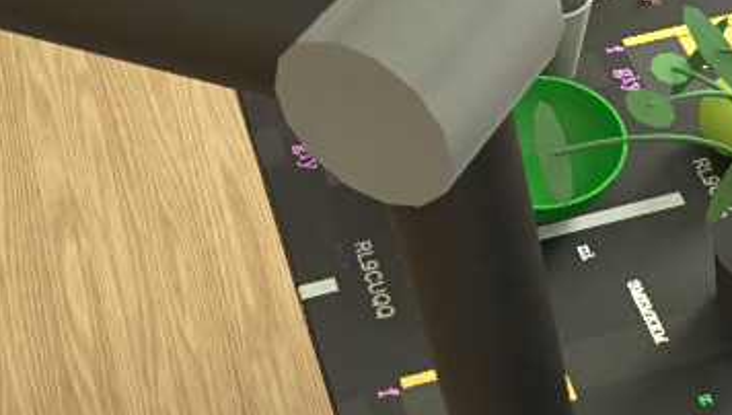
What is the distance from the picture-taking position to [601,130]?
120.6cm

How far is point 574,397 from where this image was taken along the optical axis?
3.529 ft

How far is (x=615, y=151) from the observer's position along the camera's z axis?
118.4cm

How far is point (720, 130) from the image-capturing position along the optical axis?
1183 millimetres

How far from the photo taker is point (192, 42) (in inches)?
24.08
